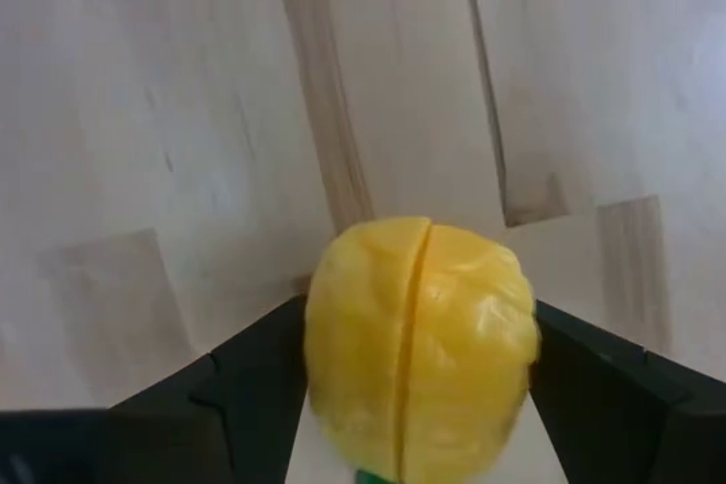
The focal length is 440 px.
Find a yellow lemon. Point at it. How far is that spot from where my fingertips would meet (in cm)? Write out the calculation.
Where the fingertips would meet: pixel (426, 315), depth ≈ 10.9 cm
Yellow lemon: pixel (418, 351), depth ≈ 7.9 cm
Forward = object depth - fingertip depth = 7.9 - 10.9 = -3.0 cm
Right of the fingertips ≈ -0.4 cm
Down from the fingertips ≈ 0.1 cm
Distance = √(forward² + right² + down²) = √((-3.0)² + (-0.4)² + 0.1²) = 3.0 cm
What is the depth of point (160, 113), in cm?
10.2
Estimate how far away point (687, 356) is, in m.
0.12
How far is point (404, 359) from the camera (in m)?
0.08
